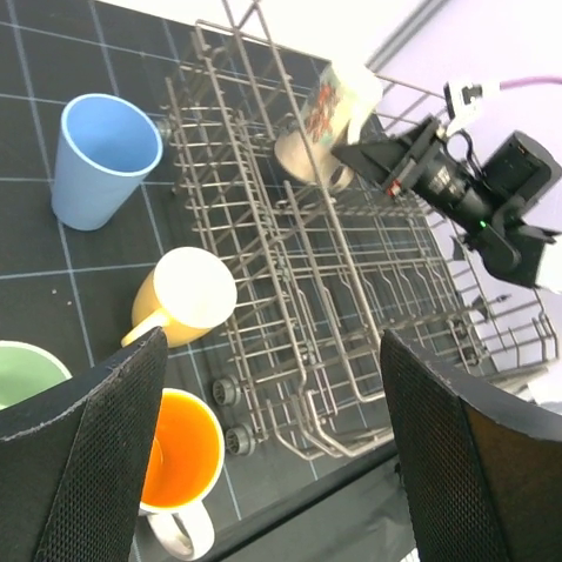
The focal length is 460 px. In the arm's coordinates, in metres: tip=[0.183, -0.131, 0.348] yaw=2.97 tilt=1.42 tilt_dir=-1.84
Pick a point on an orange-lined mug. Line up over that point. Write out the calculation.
Orange-lined mug: pixel (186, 459)
Where the gripper would land: (64, 466)
Offset right in the image ≈ 0.085 m
Offset up in the image ≈ 0.006 m
Image right, in the arm's axes = (cos(yaw), sin(yaw)) = (cos(2.97), sin(2.97)) = (-0.985, 0.171)
Image up, in the arm's axes = (-sin(yaw), cos(yaw)) = (-0.171, -0.985)
Move = offset right × image right + offset up × image up = 0.085 × (-0.985, 0.171) + 0.006 × (-0.171, -0.985) = (-0.085, 0.009) m
Goal = tip + move = (0.183, -0.131) + (-0.085, 0.009) = (0.098, -0.122) m
Length of the move = √((-0.085)² + 0.009²) = 0.085 m
Lined up before moving (within 0.02 m)? 0.085 ≥ 0.02, so no
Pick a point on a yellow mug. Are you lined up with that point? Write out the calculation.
Yellow mug: pixel (186, 296)
Where the gripper would land: (64, 466)
Offset right in the image ≈ 0.056 m
Offset up in the image ≈ 0.135 m
Image right, in the arm's axes = (cos(yaw), sin(yaw)) = (cos(2.97), sin(2.97)) = (-0.985, 0.171)
Image up, in the arm's axes = (-sin(yaw), cos(yaw)) = (-0.171, -0.985)
Move = offset right × image right + offset up × image up = 0.056 × (-0.985, 0.171) + 0.135 × (-0.171, -0.985) = (-0.078, -0.123) m
Goal = tip + move = (0.183, -0.131) + (-0.078, -0.123) = (0.105, -0.254) m
Length of the move = √((-0.078)² + (-0.123)²) = 0.146 m
Lined up (within 0.02 m)? 0.146 ≥ 0.02, so no
